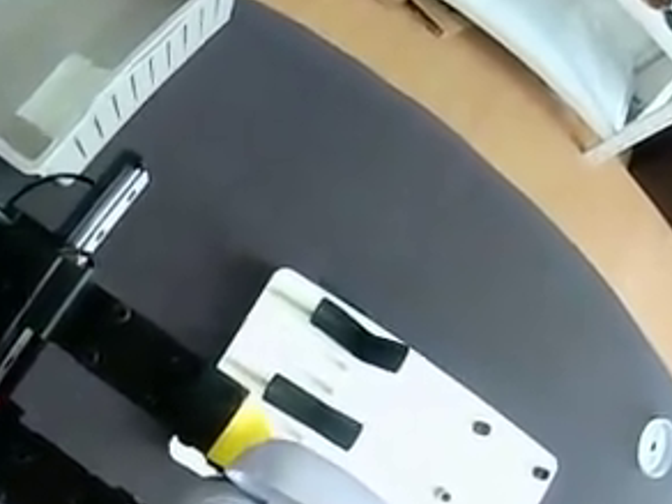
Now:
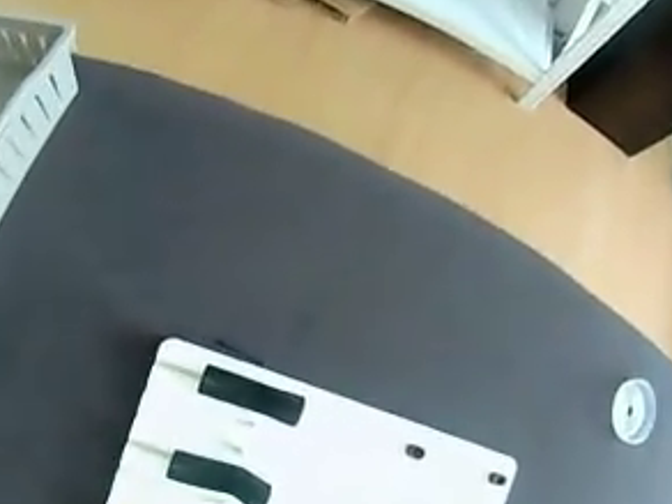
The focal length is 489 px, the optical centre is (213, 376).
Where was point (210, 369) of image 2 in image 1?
[325, 302]
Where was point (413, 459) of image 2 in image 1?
[478, 435]
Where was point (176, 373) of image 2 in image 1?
[284, 303]
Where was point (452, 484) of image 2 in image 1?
[504, 468]
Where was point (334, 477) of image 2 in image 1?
[407, 436]
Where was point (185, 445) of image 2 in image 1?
[283, 372]
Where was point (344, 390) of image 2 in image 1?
[430, 354]
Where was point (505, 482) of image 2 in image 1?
[546, 478]
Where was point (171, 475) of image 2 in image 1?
[267, 397]
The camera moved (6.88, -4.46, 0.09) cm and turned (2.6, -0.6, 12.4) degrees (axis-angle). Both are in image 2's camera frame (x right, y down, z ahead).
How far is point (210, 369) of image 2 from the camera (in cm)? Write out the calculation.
In image 1: (325, 302)
Lens distortion: small
Corrected for the turn = (325, 302) rotated by (-2.6, 0.6, -12.4) degrees = (314, 302)
Shift in x = 314 - 210 = 104 px
Pixels from centre = 314 - 213 = 101 px
Depth = (focal length * move right - pixels from centre * move ahead) / shift = (489 * 6.88 - 101 * 0.09) / 104 = (3364.32 - 9.09) / 104 = 3355.23 / 104 = 32.3 cm
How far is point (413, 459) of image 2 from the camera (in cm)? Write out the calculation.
In image 1: (478, 435)
Lens distortion: too large to triangulate
Depth ≈ 33.4 cm
